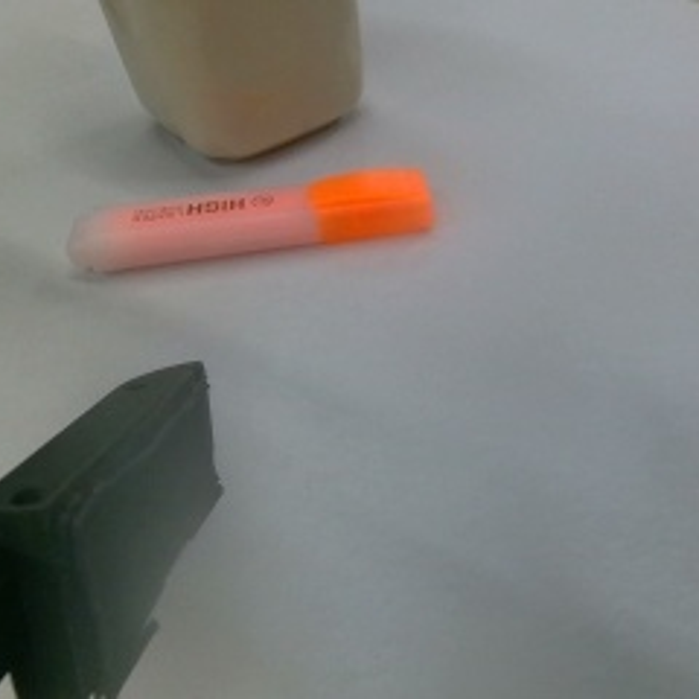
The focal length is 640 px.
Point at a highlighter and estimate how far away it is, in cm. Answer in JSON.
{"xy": [251, 222], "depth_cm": 20.8}
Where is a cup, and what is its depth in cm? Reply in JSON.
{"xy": [237, 74], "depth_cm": 22.5}
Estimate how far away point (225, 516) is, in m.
0.150
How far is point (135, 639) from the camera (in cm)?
7.1
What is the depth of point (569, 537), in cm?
14.4
